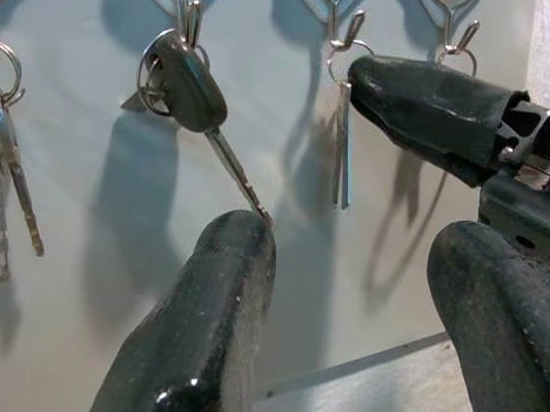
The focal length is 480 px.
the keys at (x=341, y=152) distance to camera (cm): 20.1
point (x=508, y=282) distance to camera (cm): 7.1
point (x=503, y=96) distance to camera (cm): 14.4
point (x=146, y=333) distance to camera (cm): 6.6
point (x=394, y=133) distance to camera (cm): 16.9
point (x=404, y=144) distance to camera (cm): 16.9
